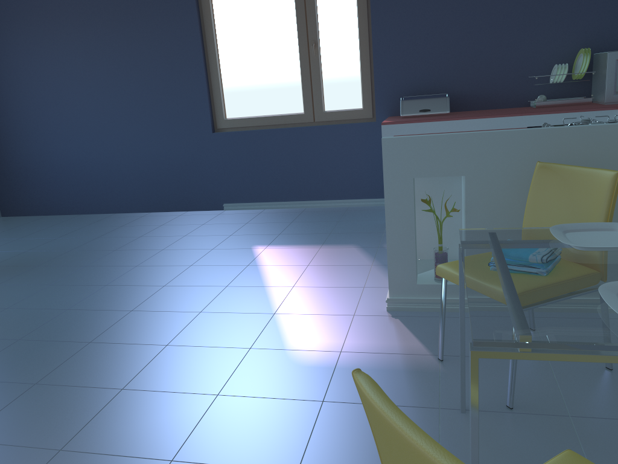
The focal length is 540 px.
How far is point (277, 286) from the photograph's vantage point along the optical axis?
9.67ft

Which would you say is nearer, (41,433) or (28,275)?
(41,433)

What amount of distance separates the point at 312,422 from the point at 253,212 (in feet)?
10.6

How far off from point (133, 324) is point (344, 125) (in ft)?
8.57

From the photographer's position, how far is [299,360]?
83.4 inches

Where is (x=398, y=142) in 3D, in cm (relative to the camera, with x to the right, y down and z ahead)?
(38, -38, 230)

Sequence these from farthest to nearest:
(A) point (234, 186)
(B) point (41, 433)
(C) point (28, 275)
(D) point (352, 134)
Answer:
(A) point (234, 186) → (D) point (352, 134) → (C) point (28, 275) → (B) point (41, 433)

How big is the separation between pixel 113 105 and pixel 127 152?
17.4 inches

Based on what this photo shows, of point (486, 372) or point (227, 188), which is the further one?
point (227, 188)

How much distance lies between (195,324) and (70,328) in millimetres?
635

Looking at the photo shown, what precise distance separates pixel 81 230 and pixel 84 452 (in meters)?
3.34

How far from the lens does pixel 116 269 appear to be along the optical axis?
3485 millimetres

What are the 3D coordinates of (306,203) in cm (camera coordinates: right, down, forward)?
(-2, -26, 477)

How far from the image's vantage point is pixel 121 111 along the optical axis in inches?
195

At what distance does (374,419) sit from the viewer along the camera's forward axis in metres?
0.62

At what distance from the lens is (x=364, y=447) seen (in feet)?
5.20

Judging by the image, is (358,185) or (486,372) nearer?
(486,372)

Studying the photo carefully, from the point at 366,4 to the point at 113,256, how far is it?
2749 millimetres

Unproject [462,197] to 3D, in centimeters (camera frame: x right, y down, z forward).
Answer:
(74, -16, 258)

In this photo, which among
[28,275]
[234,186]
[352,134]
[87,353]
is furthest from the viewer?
[234,186]

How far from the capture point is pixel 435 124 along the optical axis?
149 inches

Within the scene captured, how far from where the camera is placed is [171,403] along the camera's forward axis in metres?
1.90

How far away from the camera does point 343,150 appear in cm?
458
